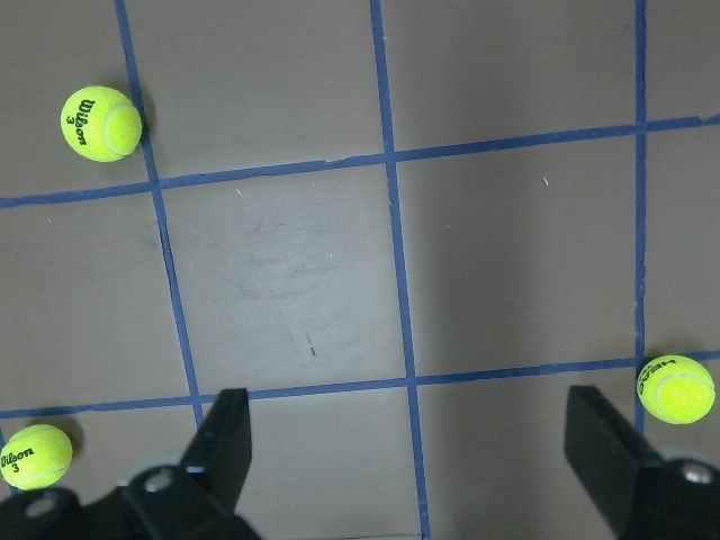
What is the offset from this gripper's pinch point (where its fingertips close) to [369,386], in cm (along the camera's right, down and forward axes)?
(-1.1, 8.8, 40.5)

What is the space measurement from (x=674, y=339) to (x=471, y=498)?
27.6cm

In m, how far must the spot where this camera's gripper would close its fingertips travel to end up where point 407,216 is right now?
0.376

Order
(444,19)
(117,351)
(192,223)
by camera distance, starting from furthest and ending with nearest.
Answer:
(117,351), (192,223), (444,19)

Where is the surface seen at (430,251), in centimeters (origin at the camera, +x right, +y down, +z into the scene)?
(6.1, -1.7, 53.0)

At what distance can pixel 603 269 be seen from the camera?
20.73 inches

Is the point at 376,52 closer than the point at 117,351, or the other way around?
the point at 376,52

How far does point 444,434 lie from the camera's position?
0.573 m

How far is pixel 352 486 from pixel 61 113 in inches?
19.47

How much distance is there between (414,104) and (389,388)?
29.3 centimetres

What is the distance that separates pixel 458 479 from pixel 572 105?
40.9 centimetres

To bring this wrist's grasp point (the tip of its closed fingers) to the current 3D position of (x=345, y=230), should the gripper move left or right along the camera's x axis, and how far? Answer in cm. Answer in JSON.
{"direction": "left", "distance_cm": 3.5}

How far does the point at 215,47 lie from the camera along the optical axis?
0.495 metres

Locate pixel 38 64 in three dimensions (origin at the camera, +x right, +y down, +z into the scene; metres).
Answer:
(-0.318, -0.196, 0.504)

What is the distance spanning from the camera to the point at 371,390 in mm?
565

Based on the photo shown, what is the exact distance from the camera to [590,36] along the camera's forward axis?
0.480m

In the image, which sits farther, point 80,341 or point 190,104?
point 80,341

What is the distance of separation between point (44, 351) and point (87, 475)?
0.154 metres

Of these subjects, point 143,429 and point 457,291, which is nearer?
point 457,291

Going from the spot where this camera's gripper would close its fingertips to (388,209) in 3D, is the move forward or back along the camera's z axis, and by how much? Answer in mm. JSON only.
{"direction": "forward", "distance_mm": 363}

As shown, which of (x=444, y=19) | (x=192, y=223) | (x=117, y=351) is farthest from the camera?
(x=117, y=351)

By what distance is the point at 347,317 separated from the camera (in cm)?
54.9

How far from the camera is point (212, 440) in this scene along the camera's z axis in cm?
11.5

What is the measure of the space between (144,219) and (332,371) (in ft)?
0.818

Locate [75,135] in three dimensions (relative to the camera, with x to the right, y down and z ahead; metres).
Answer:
(-0.258, -0.117, 0.461)

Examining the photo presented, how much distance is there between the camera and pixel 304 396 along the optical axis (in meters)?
0.571

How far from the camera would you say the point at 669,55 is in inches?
18.95
